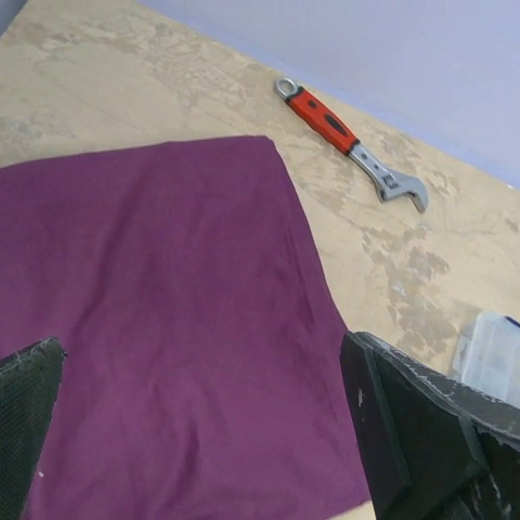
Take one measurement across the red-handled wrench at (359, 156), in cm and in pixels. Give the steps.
Actual size ≈ 25.2 cm
Edges: (275, 90), (425, 209)
Size in pixels = √((425 - 275)² + (209 - 90)²) = 191 px
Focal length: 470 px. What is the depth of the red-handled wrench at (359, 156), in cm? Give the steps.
Distance from the camera = focal length × actual size / size in pixels = 470 × 25.2 / 191 = 62.0 cm
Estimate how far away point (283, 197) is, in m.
0.465
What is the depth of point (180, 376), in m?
0.390
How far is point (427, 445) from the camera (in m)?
0.088
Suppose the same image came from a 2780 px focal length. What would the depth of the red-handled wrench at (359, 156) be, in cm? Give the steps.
Distance from the camera = focal length × actual size / size in pixels = 2780 × 25.2 / 191 = 366.8 cm
